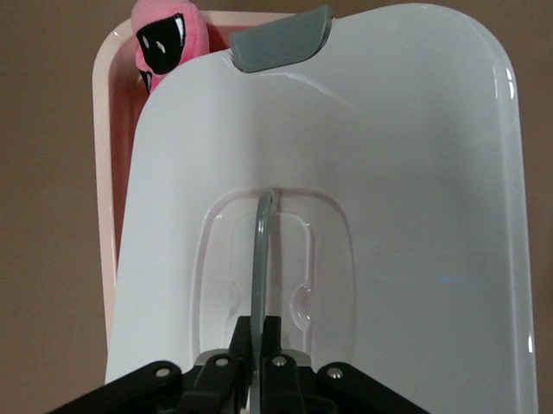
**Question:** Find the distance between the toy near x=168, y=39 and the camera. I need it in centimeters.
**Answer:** About 24.2cm

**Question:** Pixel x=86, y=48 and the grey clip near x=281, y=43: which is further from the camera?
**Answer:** Pixel x=86, y=48

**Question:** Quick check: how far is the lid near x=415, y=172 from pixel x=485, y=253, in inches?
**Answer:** About 2.2in

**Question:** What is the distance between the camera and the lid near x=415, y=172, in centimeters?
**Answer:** About 18.6cm

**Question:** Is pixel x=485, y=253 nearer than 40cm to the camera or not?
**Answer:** Yep

